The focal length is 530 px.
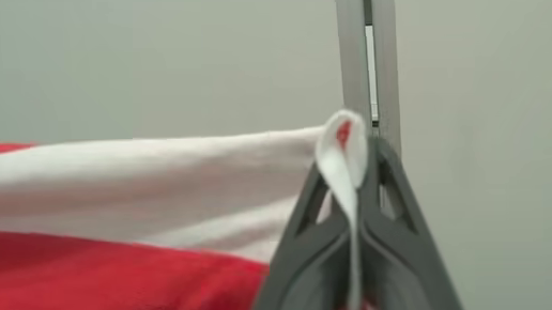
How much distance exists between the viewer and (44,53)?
0.698 metres

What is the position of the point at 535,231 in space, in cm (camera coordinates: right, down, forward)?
(27.8, 8.2, 54.5)

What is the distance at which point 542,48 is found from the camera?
0.479 metres

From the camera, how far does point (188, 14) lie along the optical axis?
606mm

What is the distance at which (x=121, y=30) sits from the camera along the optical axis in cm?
64.6

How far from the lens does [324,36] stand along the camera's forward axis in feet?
1.829

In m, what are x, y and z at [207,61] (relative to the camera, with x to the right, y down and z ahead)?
(-0.078, -0.109, 0.617)

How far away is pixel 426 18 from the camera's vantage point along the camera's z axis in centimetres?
51.0

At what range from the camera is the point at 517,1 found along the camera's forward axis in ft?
1.552

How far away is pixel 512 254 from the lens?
567 mm

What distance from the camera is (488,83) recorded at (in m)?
0.508
